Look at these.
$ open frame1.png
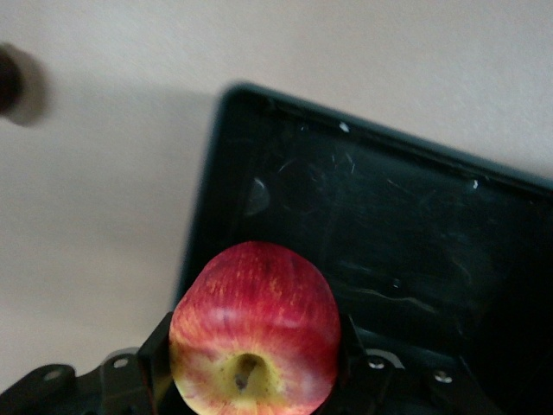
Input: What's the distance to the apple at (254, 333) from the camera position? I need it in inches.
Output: ~4.6 inches.
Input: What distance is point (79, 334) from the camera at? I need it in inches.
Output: ~14.1 inches.
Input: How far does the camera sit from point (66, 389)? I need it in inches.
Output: ~3.9 inches.
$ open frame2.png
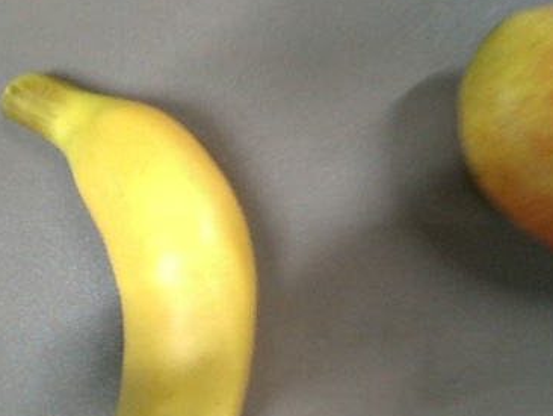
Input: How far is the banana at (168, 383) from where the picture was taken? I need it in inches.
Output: ~5.8 inches.
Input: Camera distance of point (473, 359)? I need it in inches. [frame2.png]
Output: ~7.1 inches.
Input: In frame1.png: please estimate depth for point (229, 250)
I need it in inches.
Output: ~6.1 inches.
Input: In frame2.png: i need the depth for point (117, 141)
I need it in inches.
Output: ~6.2 inches.
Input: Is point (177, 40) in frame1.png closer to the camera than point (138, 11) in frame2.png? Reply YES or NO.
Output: NO.
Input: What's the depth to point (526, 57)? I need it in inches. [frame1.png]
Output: ~9.1 inches.
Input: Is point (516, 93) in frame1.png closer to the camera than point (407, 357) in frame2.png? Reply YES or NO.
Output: NO.
